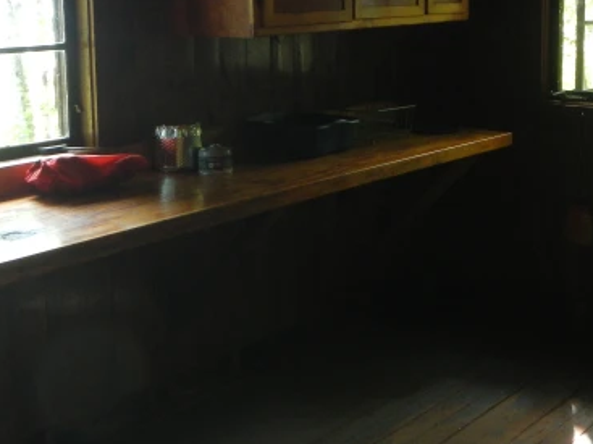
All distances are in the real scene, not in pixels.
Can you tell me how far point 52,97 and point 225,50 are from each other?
0.66 m

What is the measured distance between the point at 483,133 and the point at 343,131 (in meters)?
0.65

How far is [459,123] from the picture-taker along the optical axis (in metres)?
4.25

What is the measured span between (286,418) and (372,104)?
4.34 feet

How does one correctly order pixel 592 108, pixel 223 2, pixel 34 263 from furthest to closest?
1. pixel 592 108
2. pixel 223 2
3. pixel 34 263

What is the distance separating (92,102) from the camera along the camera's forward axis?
311 cm

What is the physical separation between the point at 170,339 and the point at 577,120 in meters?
1.79

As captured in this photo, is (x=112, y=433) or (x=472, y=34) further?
(x=472, y=34)

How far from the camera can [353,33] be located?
13.1 feet

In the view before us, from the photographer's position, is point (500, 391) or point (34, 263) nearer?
point (34, 263)

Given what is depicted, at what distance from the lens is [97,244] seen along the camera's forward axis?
7.97 feet

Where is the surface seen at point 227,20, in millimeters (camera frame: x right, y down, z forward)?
(-221, -642, 3140)

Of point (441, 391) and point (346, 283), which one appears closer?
point (441, 391)

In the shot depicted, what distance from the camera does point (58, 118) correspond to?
312 centimetres

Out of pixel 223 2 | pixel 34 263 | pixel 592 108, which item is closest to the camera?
pixel 34 263

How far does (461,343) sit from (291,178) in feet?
4.20

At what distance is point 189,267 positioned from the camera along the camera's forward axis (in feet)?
11.3

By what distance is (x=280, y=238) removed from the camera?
12.6 feet

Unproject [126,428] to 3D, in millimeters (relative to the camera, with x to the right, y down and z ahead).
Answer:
(-538, 656, 3294)

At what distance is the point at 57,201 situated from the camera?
282 cm

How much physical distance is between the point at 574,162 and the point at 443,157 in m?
0.75

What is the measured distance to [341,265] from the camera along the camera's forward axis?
4.13 metres

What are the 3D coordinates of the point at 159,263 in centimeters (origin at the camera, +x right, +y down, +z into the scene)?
(-45, 14, 337)
